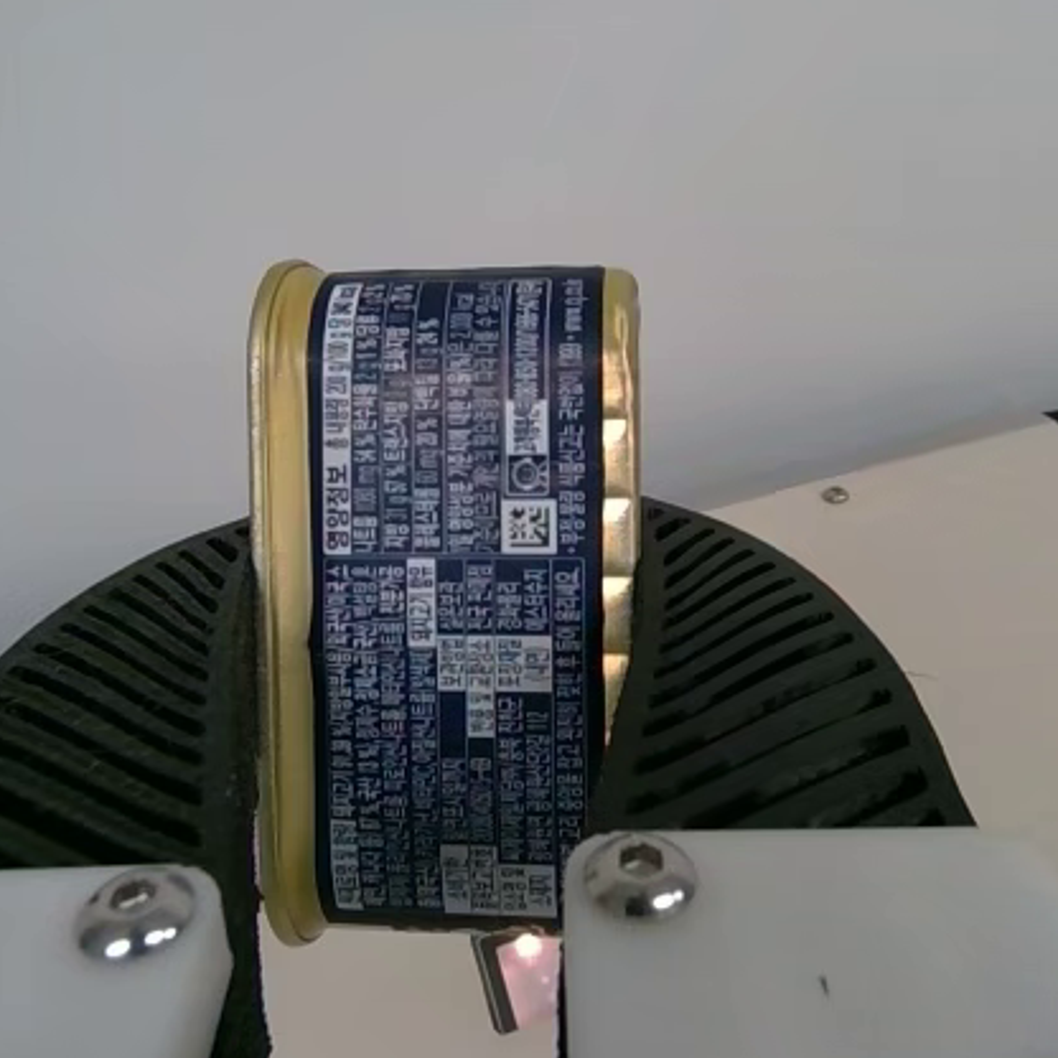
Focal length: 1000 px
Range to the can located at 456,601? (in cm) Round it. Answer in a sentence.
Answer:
In this image, the depth of the can located at 456,601 is roughly 11 centimeters.
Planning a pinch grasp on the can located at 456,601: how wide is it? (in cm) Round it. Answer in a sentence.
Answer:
The estimated width of the can located at 456,601 is 4 centimeters.
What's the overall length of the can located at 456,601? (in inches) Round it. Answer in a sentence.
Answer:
Based on the photo, the length of the can located at 456,601 is estimated at 3 inches.
